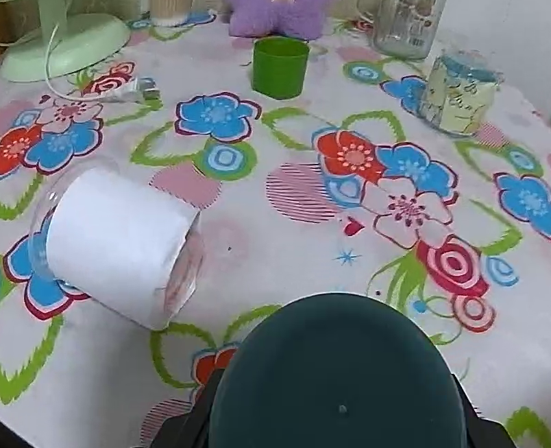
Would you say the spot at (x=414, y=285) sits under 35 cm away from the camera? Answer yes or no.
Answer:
yes
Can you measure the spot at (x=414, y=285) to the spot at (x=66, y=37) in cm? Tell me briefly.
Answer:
It's about 49.0 cm.
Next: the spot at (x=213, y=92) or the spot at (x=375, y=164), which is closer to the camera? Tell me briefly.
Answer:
Looks like the spot at (x=375, y=164).
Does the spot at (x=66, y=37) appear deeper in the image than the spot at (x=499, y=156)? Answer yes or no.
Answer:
yes
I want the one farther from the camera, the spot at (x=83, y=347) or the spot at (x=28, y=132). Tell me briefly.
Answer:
the spot at (x=28, y=132)
